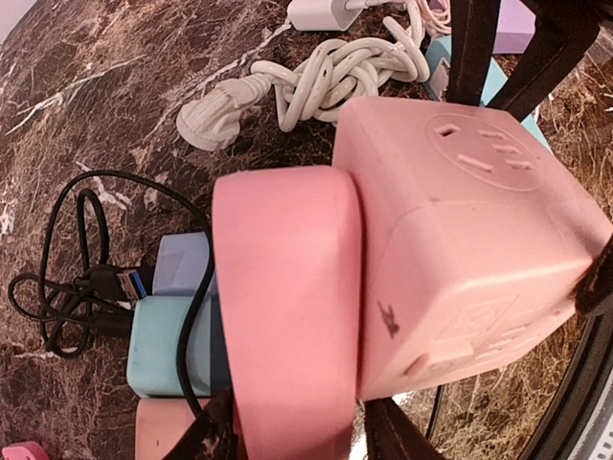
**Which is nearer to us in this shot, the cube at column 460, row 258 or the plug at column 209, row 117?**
the cube

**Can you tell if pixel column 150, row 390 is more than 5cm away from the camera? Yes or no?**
yes

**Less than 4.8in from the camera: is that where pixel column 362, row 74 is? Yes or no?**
no

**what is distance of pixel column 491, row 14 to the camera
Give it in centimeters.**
6.6cm

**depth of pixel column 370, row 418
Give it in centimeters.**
8.6cm

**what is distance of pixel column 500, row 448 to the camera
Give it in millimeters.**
169mm

